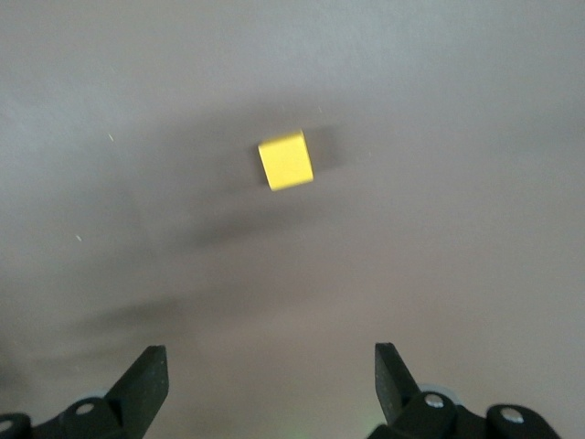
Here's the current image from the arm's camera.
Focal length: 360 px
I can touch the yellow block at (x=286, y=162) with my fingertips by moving zero inches to the right, four inches up and nine inches forward.
